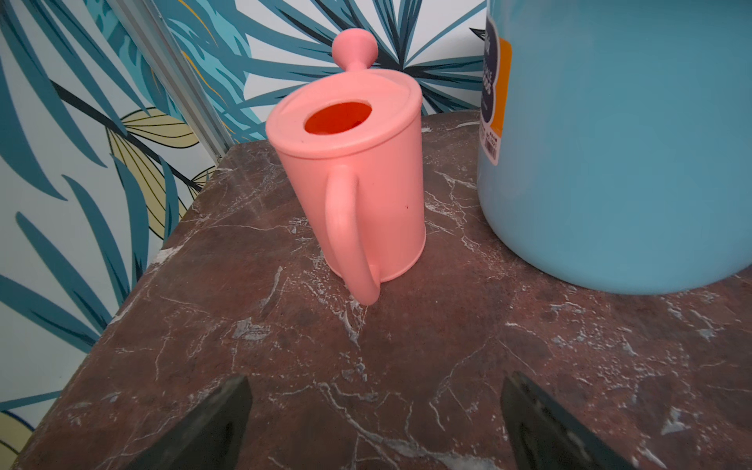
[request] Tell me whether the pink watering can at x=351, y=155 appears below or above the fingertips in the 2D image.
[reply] above
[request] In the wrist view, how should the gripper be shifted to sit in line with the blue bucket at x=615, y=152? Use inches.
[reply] 3.9 inches to the right, 2.7 inches up
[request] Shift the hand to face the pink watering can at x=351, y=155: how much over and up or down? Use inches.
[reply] 0.5 inches to the left, 2.4 inches up
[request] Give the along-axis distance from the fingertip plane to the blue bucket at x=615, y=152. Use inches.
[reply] 1.9 inches
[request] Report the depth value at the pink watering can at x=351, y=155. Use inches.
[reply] 5.2 inches
